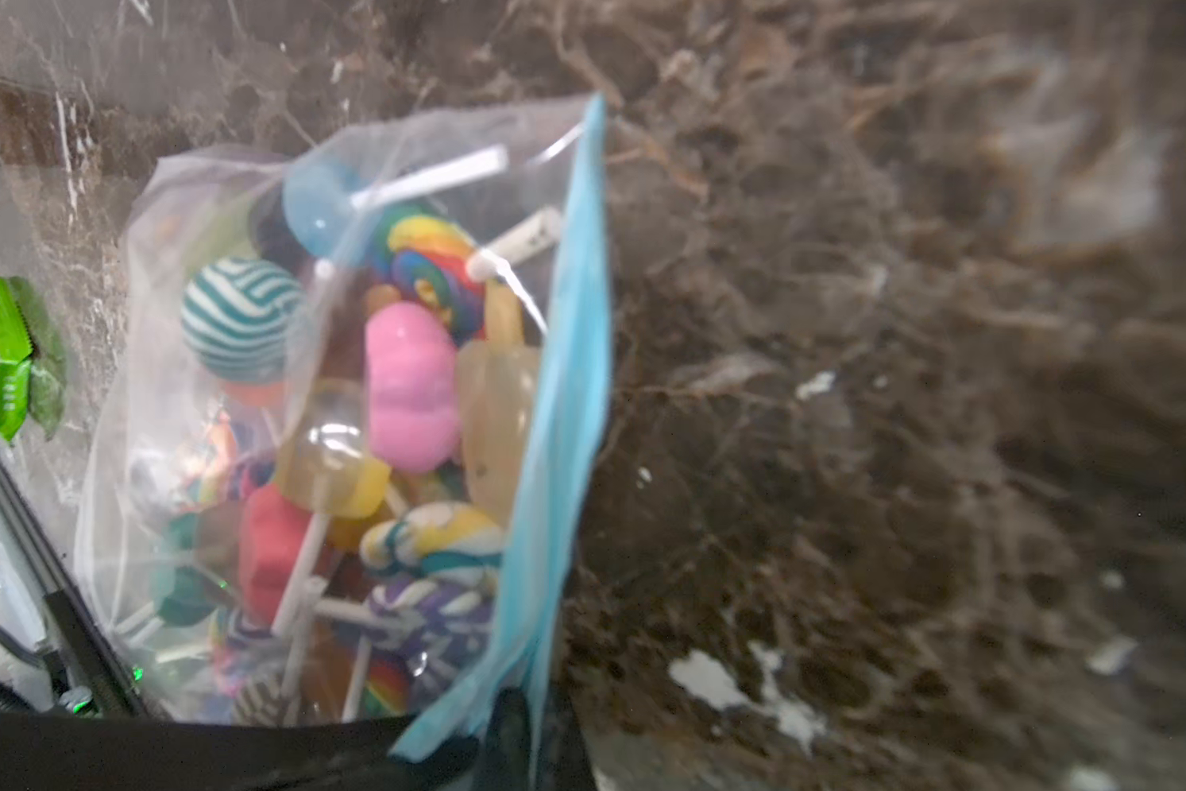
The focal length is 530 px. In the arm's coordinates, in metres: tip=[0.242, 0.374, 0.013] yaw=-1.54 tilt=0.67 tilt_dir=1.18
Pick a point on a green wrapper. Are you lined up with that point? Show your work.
Green wrapper: at (9, 358)
Going straight down, the gripper lands at: (552, 696)
Error right in the image ~ -0.337 m
Error up in the image ~ 0.035 m
Image right, in the arm's axes = (cos(yaw), sin(yaw)) = (cos(-1.54), sin(-1.54)) = (0.031, -1.000)
Image up, in the arm's axes = (-sin(yaw), cos(yaw)) = (1.000, 0.031)
Move = error right * image right + error up * image up = -0.337 * (0.031, -1.000) + 0.035 * (1.000, 0.031) = (0.025, 0.338) m
Goal = tip + move = (0.242, 0.374) + (0.025, 0.338) = (0.267, 0.712) m
Distance to move = sqrt(0.025**2 + 0.338**2) = 0.339 m
Lined up (within 0.02 m)? 0.339 >= 0.02, so no
